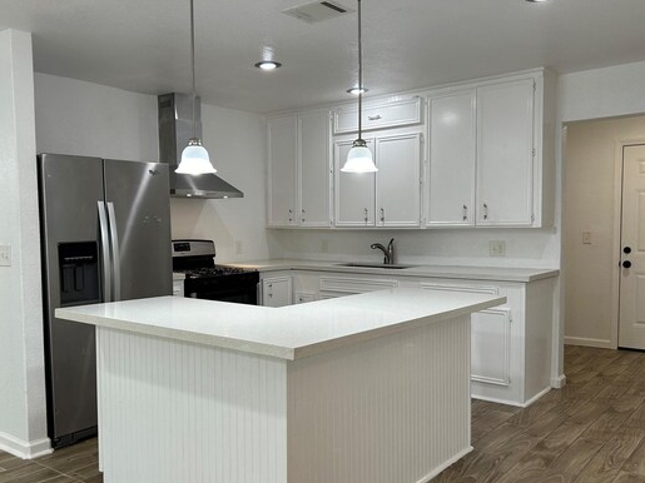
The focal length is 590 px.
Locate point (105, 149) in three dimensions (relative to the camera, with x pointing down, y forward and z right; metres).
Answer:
(-0.71, 4.52, -1.68)

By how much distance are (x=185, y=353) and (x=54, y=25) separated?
1.96 meters

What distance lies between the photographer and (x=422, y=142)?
186 inches

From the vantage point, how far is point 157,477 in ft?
8.21

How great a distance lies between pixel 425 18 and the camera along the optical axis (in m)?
3.10

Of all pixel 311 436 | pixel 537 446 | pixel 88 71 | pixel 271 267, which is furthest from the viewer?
pixel 271 267

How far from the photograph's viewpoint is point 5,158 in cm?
319

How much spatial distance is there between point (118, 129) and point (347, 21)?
7.50 feet

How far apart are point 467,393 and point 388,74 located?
7.52 ft

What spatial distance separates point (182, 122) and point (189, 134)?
4.6 inches

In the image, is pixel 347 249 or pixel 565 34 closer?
pixel 565 34

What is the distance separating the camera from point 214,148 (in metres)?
5.35

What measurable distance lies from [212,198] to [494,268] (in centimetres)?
239

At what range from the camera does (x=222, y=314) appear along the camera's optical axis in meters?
2.48

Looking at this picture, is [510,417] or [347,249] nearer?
[510,417]

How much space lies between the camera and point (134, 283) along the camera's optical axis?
3.64 m

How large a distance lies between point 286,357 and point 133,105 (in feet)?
11.5

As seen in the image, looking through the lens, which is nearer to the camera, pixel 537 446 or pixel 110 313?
pixel 110 313

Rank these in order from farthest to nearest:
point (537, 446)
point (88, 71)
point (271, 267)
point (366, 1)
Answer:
1. point (271, 267)
2. point (88, 71)
3. point (537, 446)
4. point (366, 1)

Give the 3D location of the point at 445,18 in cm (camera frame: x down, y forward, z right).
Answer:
(-115, 311, 63)

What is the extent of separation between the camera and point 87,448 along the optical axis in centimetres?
331

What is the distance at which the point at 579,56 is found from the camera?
3.93m

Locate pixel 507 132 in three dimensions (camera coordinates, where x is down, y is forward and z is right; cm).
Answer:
(-78, 431, 132)
